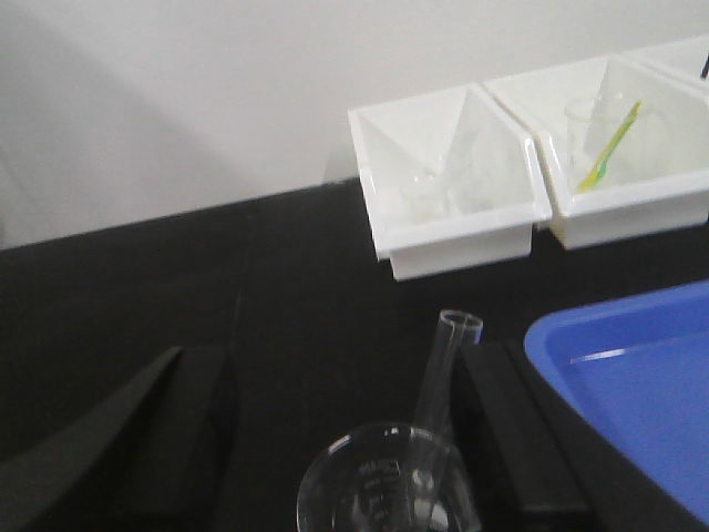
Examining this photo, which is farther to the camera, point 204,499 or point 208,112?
point 208,112

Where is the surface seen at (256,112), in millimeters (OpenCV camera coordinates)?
(-112, -169, 695)

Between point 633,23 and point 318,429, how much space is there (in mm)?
606

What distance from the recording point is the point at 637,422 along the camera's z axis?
0.343m

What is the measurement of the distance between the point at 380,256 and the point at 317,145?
234mm

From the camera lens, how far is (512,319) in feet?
1.447

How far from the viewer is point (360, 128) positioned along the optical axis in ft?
1.935

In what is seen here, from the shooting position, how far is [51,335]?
563mm

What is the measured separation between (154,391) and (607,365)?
1.208ft

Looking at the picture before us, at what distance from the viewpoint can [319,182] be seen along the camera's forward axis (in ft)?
2.443

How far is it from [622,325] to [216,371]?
36.2cm

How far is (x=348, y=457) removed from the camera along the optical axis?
0.847 feet

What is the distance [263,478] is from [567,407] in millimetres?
321

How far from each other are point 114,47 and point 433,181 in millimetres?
414

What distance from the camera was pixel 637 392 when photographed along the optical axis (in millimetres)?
360

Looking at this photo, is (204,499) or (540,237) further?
(540,237)

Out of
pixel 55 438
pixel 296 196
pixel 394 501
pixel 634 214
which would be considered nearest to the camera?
pixel 55 438

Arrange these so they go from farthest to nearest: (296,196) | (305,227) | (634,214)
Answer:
(296,196) → (305,227) → (634,214)

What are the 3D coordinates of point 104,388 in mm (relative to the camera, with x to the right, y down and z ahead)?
(-209, 126, 474)

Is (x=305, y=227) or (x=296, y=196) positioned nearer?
(x=305, y=227)

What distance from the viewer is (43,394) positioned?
487 mm

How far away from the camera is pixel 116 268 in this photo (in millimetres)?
655

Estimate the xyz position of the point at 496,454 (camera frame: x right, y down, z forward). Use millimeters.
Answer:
(22, 30, 77)
